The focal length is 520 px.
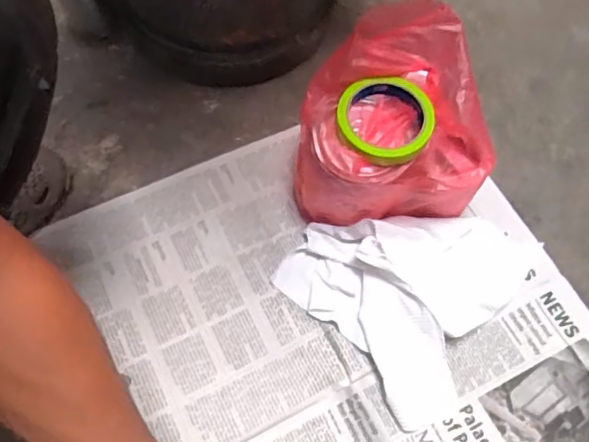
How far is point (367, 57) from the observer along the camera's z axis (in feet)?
1.724

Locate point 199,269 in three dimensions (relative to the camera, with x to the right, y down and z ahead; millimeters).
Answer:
(-109, 56, 604)

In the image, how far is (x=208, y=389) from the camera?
1.794ft

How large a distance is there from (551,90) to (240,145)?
44.6 centimetres

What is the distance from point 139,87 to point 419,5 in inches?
15.50

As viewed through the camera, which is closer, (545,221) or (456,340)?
(456,340)

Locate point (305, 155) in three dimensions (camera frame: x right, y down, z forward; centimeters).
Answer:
(1.1, -6.9, 55.1)

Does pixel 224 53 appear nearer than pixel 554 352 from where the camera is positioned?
No

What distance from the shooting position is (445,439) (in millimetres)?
531

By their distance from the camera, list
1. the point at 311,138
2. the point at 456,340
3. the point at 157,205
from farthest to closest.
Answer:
the point at 157,205 > the point at 456,340 > the point at 311,138

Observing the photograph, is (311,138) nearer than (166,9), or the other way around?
(311,138)

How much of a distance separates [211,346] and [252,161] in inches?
9.45

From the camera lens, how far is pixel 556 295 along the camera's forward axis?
0.601 meters

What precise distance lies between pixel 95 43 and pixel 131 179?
0.713 feet

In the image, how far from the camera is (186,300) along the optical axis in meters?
0.589

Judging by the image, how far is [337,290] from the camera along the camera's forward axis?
1.915 feet

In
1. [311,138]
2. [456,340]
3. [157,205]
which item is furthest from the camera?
[157,205]

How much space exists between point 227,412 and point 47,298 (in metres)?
0.287

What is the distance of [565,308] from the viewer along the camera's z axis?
594 mm

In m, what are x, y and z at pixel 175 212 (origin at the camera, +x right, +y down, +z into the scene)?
(-0.143, -0.010, 0.635)

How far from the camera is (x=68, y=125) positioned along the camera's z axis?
2.238ft

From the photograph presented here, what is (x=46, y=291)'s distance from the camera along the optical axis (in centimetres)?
30.6

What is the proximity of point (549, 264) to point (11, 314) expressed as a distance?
1.849ft
